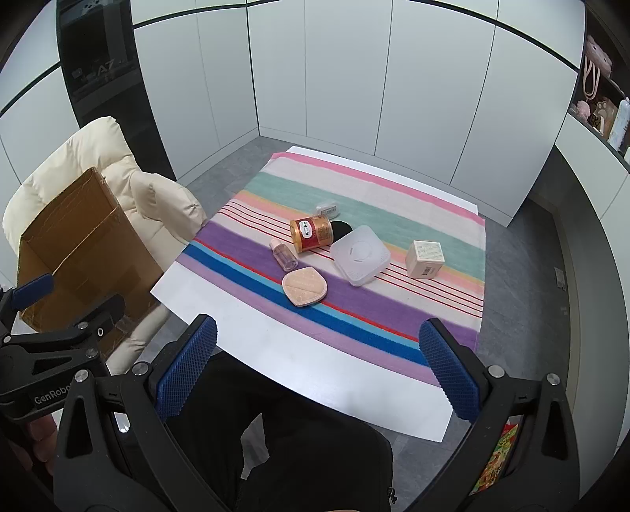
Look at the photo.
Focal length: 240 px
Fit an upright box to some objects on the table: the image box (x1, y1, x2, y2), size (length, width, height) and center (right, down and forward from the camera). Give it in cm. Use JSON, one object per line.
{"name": "white small box", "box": [406, 240, 445, 279], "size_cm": [5.4, 4.4, 4.9], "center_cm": [18.4, 1.1, 38.3]}
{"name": "translucent plastic container", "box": [330, 225, 391, 286], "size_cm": [7.9, 7.6, 4.5], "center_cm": [7.2, 0.6, 39.0]}
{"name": "orange canister", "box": [289, 215, 333, 253], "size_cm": [6.6, 4.2, 5.3], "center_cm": [-0.6, -3.2, 41.3]}
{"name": "clear plastic bottle", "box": [269, 238, 298, 272], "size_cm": [6.1, 2.6, 2.2], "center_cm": [-5.5, 0.0, 41.0]}

